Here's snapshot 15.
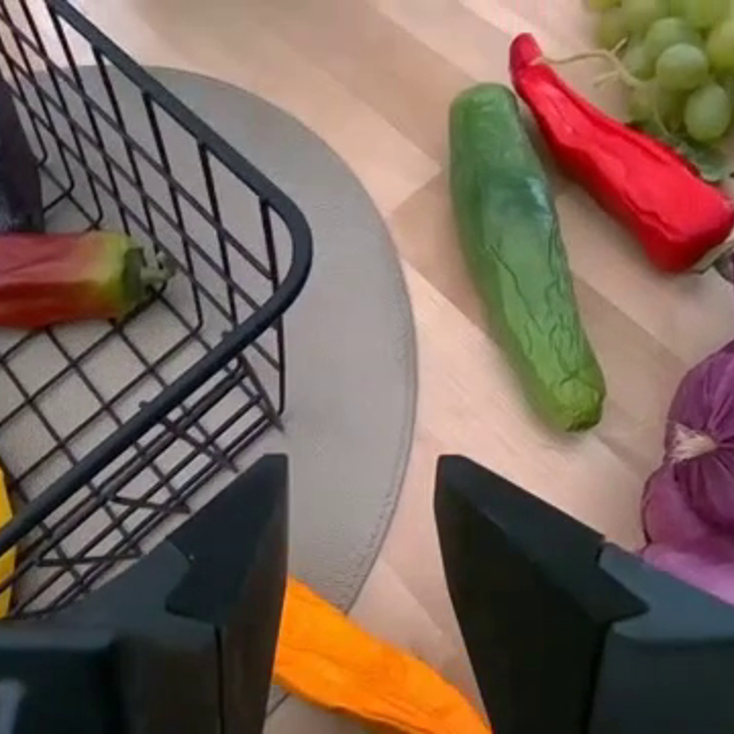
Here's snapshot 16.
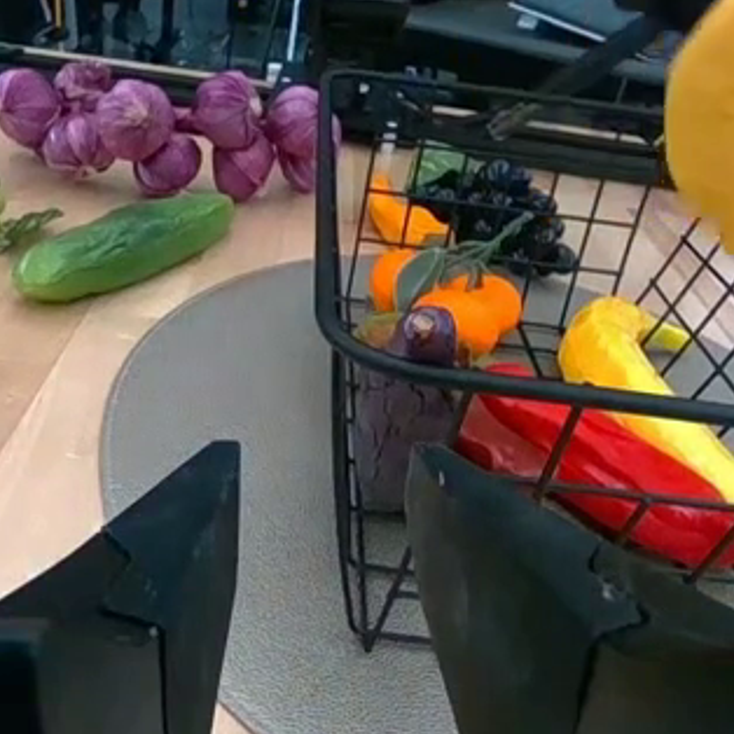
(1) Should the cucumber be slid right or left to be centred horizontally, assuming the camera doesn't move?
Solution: right
